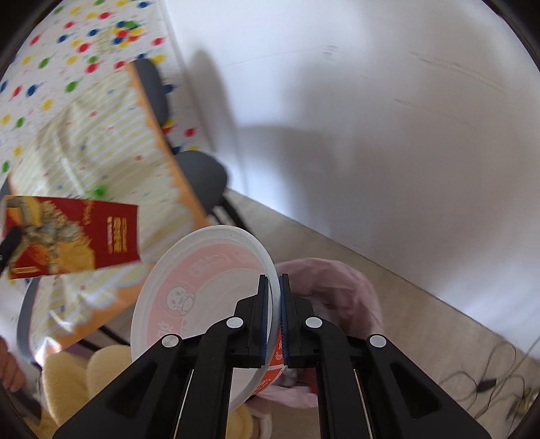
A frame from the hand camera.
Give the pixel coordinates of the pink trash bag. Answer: column 341, row 287
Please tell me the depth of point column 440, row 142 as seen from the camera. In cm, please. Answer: 27.6 centimetres
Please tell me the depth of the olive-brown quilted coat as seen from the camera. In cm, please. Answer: I don't see the olive-brown quilted coat anywhere in the frame.
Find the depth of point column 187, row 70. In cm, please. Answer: 65.2 centimetres
